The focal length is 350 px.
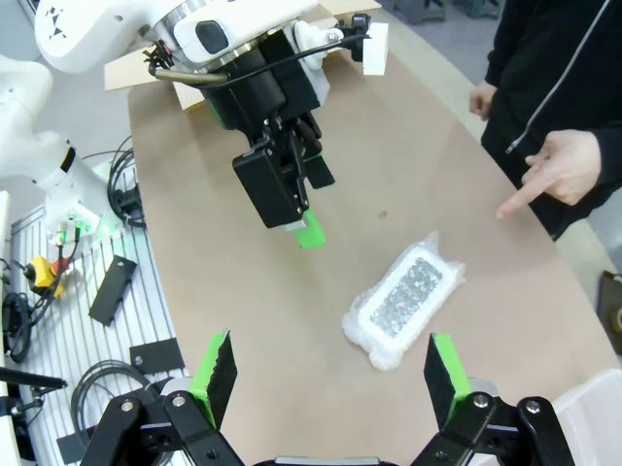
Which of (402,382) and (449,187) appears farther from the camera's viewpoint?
(449,187)

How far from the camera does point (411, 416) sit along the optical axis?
1.324 ft

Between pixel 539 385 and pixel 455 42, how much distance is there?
2.364m

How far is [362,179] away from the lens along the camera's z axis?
0.562 metres

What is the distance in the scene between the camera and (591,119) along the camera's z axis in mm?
418

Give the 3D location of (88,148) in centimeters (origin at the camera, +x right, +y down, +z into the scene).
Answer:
(-142.3, -59.3, 188.4)

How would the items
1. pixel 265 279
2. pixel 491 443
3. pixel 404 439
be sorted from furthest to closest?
1. pixel 265 279
2. pixel 404 439
3. pixel 491 443

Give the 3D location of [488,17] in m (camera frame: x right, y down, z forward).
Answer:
(1.445, -1.817, 2.196)

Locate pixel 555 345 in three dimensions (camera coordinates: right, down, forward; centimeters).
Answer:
(36.4, 15.6, 41.8)

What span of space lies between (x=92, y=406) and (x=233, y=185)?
0.531 m

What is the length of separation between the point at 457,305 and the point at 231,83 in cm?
41.0

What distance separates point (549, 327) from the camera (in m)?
0.430

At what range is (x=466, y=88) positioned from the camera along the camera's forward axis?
1.811 meters

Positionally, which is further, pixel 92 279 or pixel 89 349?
pixel 92 279

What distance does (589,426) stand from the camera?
353mm

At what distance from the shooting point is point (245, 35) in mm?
164

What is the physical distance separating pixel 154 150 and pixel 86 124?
1.960 m

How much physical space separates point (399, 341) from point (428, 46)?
2.238 m

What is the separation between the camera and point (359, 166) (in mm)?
573

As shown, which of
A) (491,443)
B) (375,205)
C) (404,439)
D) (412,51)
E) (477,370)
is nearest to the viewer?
(491,443)

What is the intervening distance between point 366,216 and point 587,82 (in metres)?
0.434

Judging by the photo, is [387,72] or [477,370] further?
[387,72]

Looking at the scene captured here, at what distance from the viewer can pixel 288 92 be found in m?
0.238
